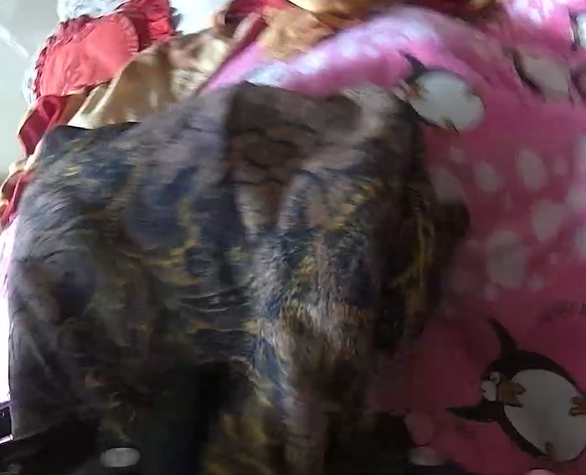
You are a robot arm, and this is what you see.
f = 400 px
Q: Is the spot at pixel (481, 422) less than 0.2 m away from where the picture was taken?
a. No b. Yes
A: b
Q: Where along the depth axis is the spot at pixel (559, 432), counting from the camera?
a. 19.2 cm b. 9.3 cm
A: b
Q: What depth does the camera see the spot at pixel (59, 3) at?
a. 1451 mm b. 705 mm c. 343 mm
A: b
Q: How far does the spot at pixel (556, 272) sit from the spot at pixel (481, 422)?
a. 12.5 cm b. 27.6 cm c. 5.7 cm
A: c
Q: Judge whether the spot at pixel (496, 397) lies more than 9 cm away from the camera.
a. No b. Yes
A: b
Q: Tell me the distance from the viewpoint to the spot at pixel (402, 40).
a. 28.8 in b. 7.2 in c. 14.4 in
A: b
